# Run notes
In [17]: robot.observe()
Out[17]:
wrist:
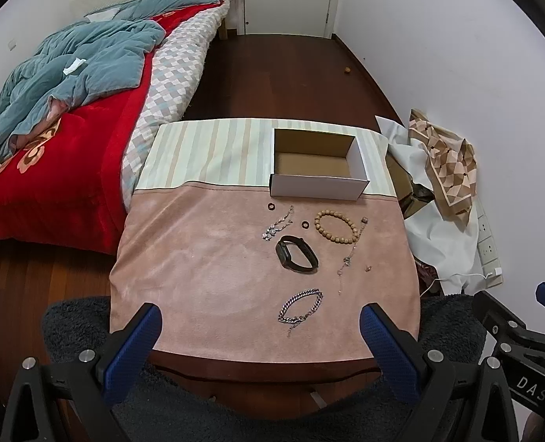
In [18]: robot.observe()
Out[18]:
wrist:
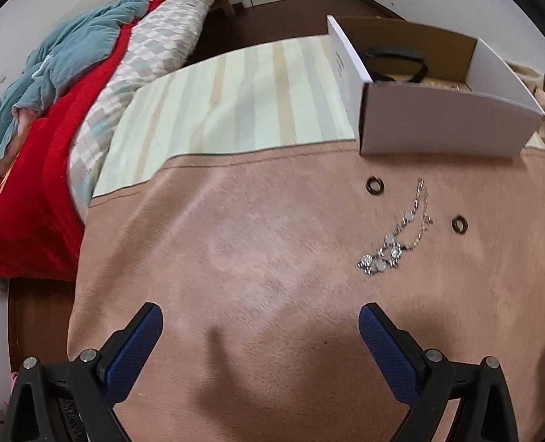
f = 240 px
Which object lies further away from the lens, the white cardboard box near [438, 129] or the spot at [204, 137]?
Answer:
The spot at [204, 137] sits farther back.
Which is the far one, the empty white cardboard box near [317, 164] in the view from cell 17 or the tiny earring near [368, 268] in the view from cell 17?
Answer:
Looks like the empty white cardboard box.
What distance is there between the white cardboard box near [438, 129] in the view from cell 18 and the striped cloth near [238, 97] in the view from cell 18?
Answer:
Close to 181 mm.
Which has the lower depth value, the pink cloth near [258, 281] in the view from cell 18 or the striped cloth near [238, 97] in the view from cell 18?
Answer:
The pink cloth.
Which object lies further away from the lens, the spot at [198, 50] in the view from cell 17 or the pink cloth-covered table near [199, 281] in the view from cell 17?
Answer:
The spot at [198, 50] in the view from cell 17, by depth.
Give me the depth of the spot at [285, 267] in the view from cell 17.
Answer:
About 407 mm from the camera.
